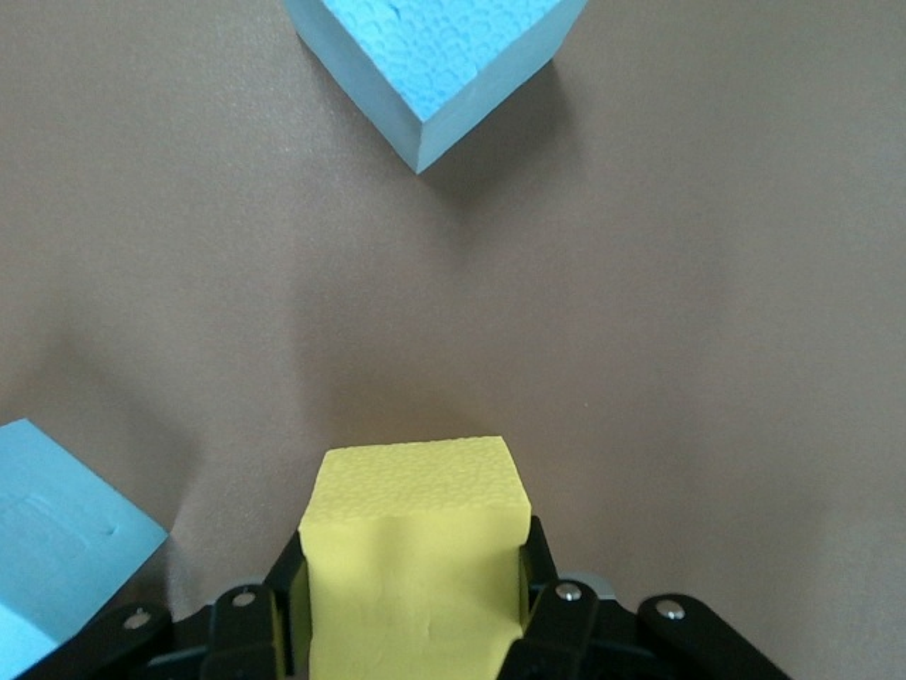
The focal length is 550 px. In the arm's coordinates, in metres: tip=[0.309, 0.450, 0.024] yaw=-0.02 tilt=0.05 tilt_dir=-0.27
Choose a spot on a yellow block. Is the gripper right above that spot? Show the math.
Yellow block: at (415, 560)
Going straight down, the gripper lands at: (420, 541)
Offset right in the picture ≈ -0.001 m
Offset up in the picture ≈ 0.013 m (measured parallel to the ground, though from here the point appears below the landing spot)
Picture right, in the arm's axes = (cos(yaw), sin(yaw)) = (cos(-0.02), sin(-0.02)) = (1.000, -0.020)
Picture up, in the arm's axes = (-sin(yaw), cos(yaw)) = (0.020, 1.000)
Move = offset right × picture right + offset up × picture up = -0.001 × (1.000, -0.020) + 0.013 × (0.020, 1.000) = (-0.001, 0.013) m
New position = tip + move = (0.309, 0.450) + (-0.001, 0.013) = (0.308, 0.463) m
Length of the move = √((-0.001)² + 0.013²) = 0.013 m
Lined up (within 0.02 m)? 0.013 < 0.02, so yes
